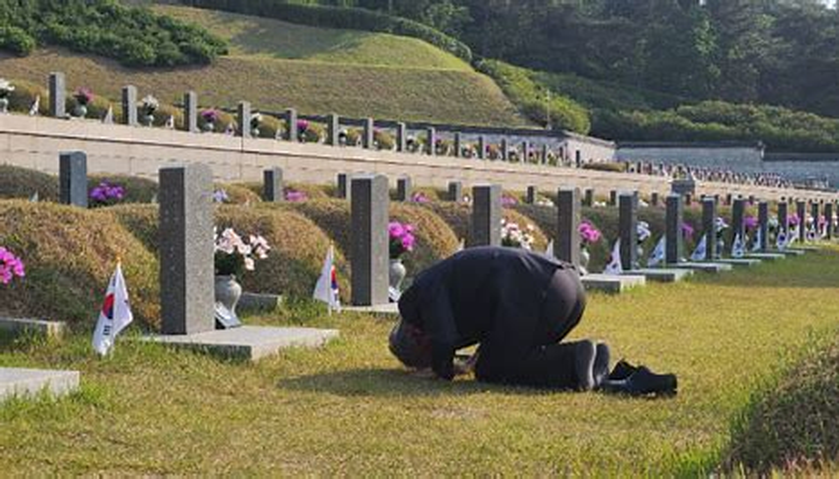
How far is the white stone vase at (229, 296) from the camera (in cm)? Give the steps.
Edges: (232, 275), (232, 313)
Physical size ≈ 29.2 cm
Size in the image = 313 − 275 = 38 px
Focal length ≈ 1180 px
Depth = focal length × physical size ÷ size in the image = 1180 × 29.2 ÷ 38 = 906.7 cm
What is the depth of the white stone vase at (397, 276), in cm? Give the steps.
Edges: (397, 258), (397, 290)
Physical size ≈ 31.1 cm
Size in the image = 290 − 258 = 32 px
Depth = focal length × physical size ÷ size in the image = 1180 × 31.1 ÷ 32 = 1146.8 cm
